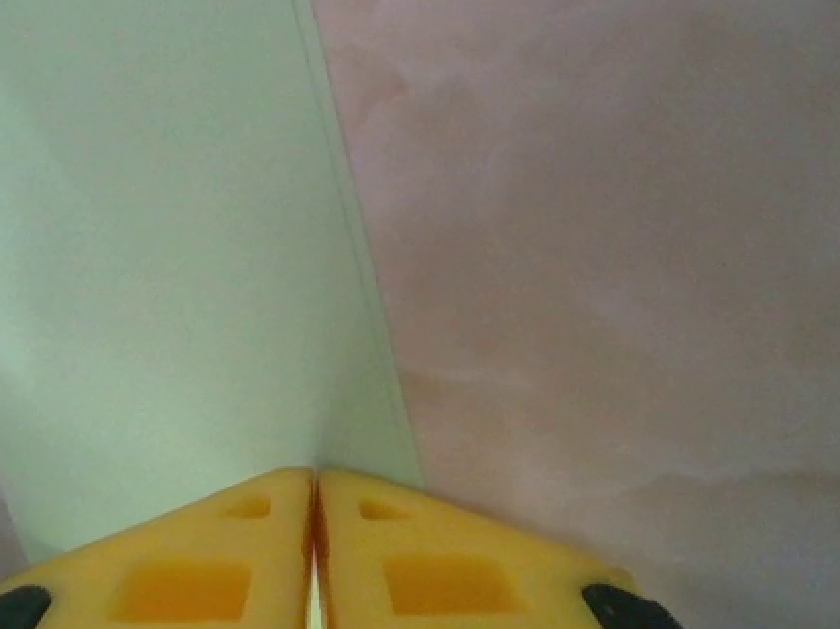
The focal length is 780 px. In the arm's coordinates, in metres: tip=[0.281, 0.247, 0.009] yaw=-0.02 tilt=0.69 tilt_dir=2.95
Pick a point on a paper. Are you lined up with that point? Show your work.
Paper: pixel (107, 113)
Where the gripper would land, going straight down: (324, 506)
Gap right in the image ≈ -0.034 m
Gap up in the image ≈ 0.043 m
Image right, in the arm's axes = (cos(yaw), sin(yaw)) = (cos(-0.02), sin(-0.02)) = (1.000, -0.020)
Image up, in the arm's axes = (-sin(yaw), cos(yaw)) = (0.020, 1.000)
Move = gap right * image right + gap up * image up = -0.034 * (1.000, -0.020) + 0.043 * (0.020, 1.000) = (-0.033, 0.044) m
Goal = tip + move = (0.281, 0.247) + (-0.033, 0.044) = (0.248, 0.291) m
Distance to move = sqrt((-0.033)^2 + 0.044^2) = 0.055 m
Lined up (within 0.02 m)? 0.055 >= 0.02, so no
